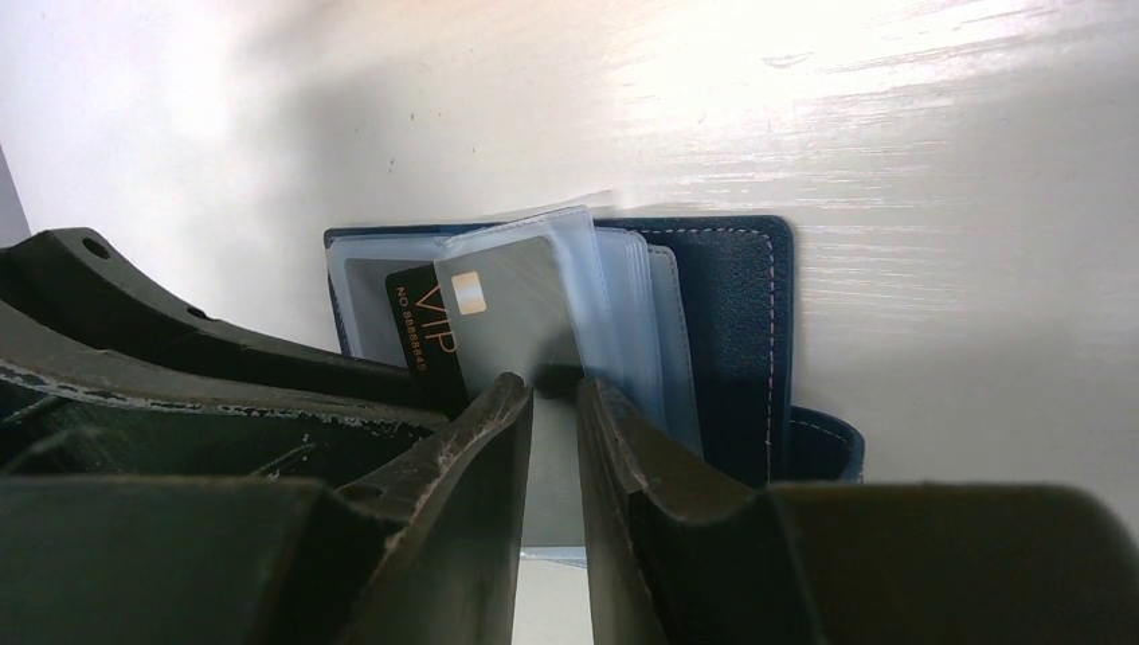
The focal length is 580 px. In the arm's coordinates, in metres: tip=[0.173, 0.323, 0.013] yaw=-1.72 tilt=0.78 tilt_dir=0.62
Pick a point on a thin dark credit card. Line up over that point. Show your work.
Thin dark credit card: pixel (413, 285)
Where the gripper would land: (555, 391)
Error right in the image ≈ -0.045 m
Error up in the image ≈ 0.022 m
Image right, in the arm's axes = (cos(yaw), sin(yaw)) = (cos(-1.72), sin(-1.72)) = (-0.149, -0.989)
Image up, in the arm's axes = (-sin(yaw), cos(yaw)) = (0.989, -0.149)
Move = error right × image right + error up × image up = -0.045 × (-0.149, -0.989) + 0.022 × (0.989, -0.149) = (0.028, 0.041) m
New position = tip + move = (0.173, 0.323) + (0.028, 0.041) = (0.201, 0.364) m
Distance to move = √(0.028² + 0.041²) = 0.050 m
Lined up before moving (within 0.02 m)? 0.050 ≥ 0.02, so no
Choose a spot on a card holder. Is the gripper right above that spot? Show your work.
Card holder: pixel (772, 442)
Where the gripper would land: (555, 391)
Error right in the image ≈ 0.054 m
Error up in the image ≈ 0.002 m
Image right, in the arm's axes = (cos(yaw), sin(yaw)) = (cos(-1.72), sin(-1.72)) = (-0.149, -0.989)
Image up, in the arm's axes = (-sin(yaw), cos(yaw)) = (0.989, -0.149)
Move = error right × image right + error up × image up = 0.054 × (-0.149, -0.989) + 0.002 × (0.989, -0.149) = (-0.006, -0.054) m
New position = tip + move = (0.173, 0.323) + (-0.006, -0.054) = (0.167, 0.269) m
Distance to move = √((-0.006)² + (-0.054)²) = 0.054 m
Lined up (within 0.02 m)? 0.054 ≥ 0.02, so no
